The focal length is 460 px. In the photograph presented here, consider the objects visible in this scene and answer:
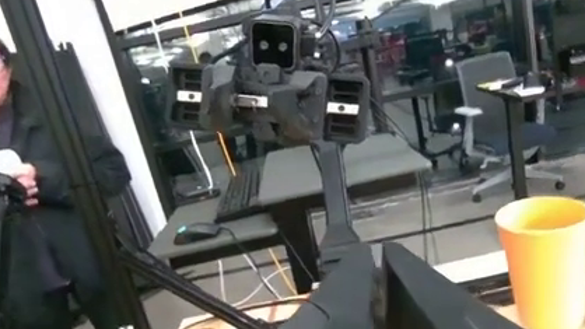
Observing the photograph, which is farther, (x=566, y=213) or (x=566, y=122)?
(x=566, y=122)

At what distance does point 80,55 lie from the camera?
343.3 centimetres

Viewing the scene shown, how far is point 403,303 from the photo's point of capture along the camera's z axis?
0.263ft

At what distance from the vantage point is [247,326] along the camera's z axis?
76.4cm

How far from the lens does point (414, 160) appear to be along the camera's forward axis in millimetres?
1239

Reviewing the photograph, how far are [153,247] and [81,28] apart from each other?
2746 mm

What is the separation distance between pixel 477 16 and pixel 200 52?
2.234 m

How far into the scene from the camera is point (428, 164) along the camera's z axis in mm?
1181

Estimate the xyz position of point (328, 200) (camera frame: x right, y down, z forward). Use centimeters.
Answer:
(6.4, 6.3, 78.3)

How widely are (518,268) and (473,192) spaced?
316.2 cm

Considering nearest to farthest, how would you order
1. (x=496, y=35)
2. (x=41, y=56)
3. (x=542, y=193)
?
(x=41, y=56)
(x=542, y=193)
(x=496, y=35)

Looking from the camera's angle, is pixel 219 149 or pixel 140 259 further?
pixel 219 149

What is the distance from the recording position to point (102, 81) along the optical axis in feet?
11.712

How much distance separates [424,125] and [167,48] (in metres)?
2.192

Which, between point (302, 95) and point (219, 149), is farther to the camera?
point (219, 149)

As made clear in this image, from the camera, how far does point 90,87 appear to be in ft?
11.353

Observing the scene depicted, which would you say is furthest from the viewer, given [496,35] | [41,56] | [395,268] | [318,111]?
[496,35]

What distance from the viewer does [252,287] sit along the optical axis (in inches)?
108.63

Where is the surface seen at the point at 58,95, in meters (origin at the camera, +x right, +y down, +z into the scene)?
(-0.337, -0.098, 0.695)

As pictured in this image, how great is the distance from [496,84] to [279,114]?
2.635m

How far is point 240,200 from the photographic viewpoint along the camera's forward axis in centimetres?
141.8

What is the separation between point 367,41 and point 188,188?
8.598ft

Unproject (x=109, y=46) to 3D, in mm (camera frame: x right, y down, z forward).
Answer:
(-1400, -907, 3701)
